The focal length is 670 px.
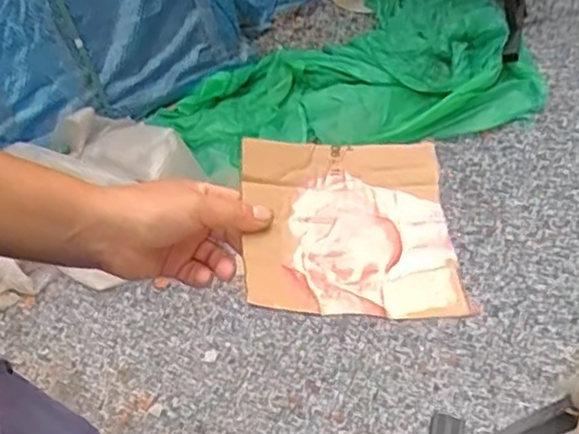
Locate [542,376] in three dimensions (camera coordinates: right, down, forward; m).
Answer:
(0.525, 0.332, 1.422)

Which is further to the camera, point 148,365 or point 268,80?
point 268,80

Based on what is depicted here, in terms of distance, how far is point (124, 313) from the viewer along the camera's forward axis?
58.06 inches

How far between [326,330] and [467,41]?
35.89 inches

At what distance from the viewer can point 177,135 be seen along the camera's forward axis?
1.684 m

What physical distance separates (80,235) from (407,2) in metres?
1.752

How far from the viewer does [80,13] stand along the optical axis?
1.615 m

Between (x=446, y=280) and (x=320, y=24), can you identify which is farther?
(x=320, y=24)

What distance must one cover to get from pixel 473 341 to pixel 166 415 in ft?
2.184

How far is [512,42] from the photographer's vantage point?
1873mm

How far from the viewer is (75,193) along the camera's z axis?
1.378 feet

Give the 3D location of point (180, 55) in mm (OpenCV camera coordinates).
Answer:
(-289, -429, 1759)

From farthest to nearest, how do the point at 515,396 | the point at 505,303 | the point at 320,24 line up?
1. the point at 320,24
2. the point at 505,303
3. the point at 515,396

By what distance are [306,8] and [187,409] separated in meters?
1.291

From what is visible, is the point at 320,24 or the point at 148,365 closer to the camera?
the point at 148,365

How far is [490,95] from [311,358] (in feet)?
3.045

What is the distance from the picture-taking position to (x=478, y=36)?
1841 mm

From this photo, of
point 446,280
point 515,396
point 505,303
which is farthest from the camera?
point 505,303

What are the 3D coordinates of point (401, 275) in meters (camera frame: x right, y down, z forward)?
(0.079, 0.042, 0.479)

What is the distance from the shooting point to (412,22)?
190.5 centimetres

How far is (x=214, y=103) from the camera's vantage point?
1.805 metres

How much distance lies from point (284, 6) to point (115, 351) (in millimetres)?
1199

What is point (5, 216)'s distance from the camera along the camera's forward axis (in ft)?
1.370
